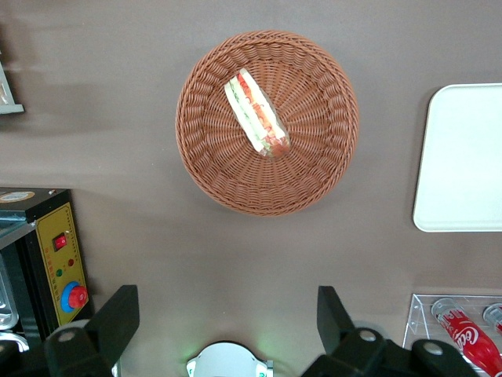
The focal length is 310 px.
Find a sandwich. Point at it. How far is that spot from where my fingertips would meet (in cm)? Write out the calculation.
Where the fingertips would meet: pixel (230, 290), depth ~ 16.3 cm
Sandwich: pixel (256, 114), depth ~ 43.6 cm
Forward = object depth - fingertip depth = 43.6 - 16.3 = 27.3 cm
Right of the fingertips ~ 1.7 cm
Down from the fingertips ~ -16.4 cm
Total distance = sqrt(forward**2 + right**2 + down**2) = sqrt(27.3**2 + 1.7**2 + (-16.4)**2) = 31.9 cm
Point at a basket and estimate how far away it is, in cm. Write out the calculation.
Pixel: (204, 157)
Edges: (267, 31), (267, 215)
Size in pixels = 215 - 31 = 184 px
Actual size ~ 29.0 cm
Distance from the camera = focal length * actual size / size in pixels = 310 * 29.0 / 184 = 48.9 cm
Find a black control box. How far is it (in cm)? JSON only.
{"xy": [59, 259], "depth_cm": 55.6}
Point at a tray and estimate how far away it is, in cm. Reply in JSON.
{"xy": [463, 157], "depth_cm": 53.8}
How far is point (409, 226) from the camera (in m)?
0.59
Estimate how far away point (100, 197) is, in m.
0.60
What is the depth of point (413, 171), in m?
0.55
